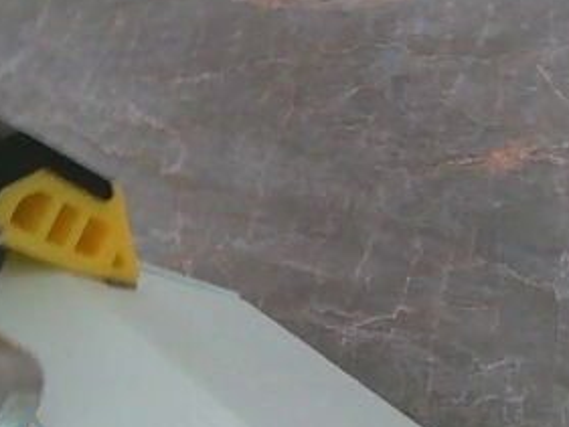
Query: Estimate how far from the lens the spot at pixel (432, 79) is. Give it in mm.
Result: 341 millimeters
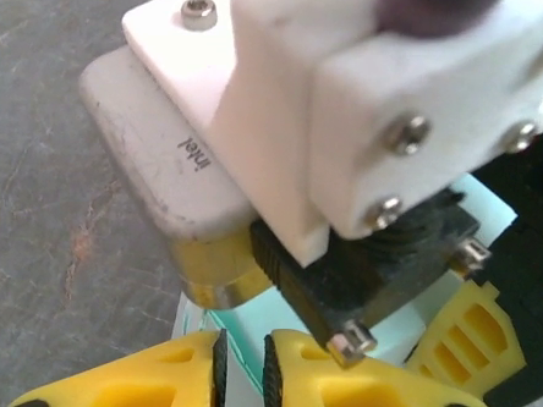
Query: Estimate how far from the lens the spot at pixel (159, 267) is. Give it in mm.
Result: 258 millimeters
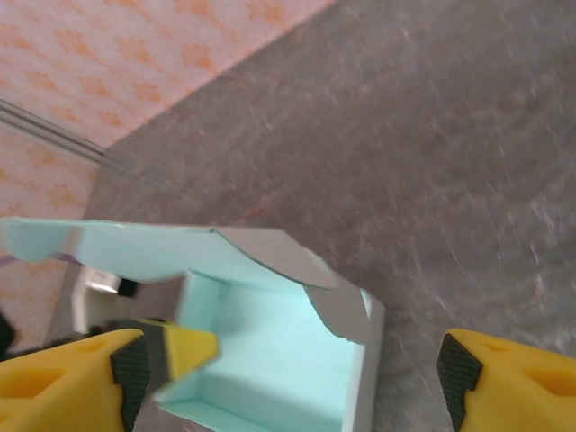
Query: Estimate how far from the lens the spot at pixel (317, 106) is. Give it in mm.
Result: 363 millimeters
